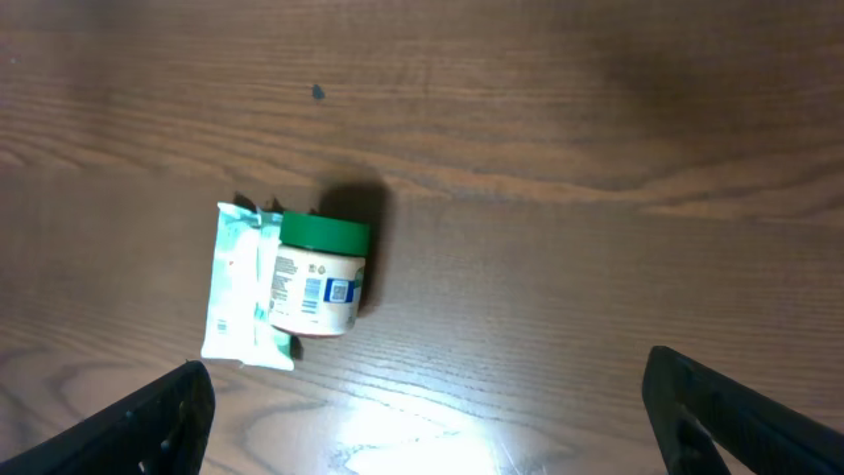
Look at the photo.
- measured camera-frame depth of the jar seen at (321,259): 29.2 cm
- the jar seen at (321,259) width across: 6.1 cm
